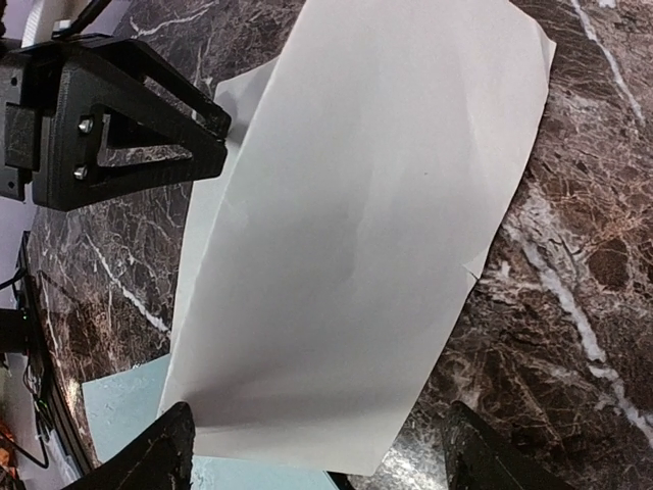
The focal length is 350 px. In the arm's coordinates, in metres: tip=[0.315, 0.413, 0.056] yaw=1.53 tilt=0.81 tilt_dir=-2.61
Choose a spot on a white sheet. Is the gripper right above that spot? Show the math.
White sheet: at (311, 356)
Going straight down, the gripper lands at: (356, 403)
Offset right in the image ≈ -0.012 m
Offset up in the image ≈ 0.019 m
Image right, in the arm's axes = (cos(yaw), sin(yaw)) = (cos(1.53), sin(1.53)) = (0.041, 0.999)
Image up, in the arm's axes = (-sin(yaw), cos(yaw)) = (-0.999, 0.041)
Move = offset right · image right + offset up · image up = -0.012 · (0.041, 0.999) + 0.019 · (-0.999, 0.041) = (-0.019, -0.011) m
Goal = tip + move = (0.315, 0.413) + (-0.019, -0.011) = (0.296, 0.402) m
Distance to move = √((-0.019)² + (-0.011)²) = 0.022 m
Lined up (within 0.02 m)? 0.022 ≥ 0.02, so no
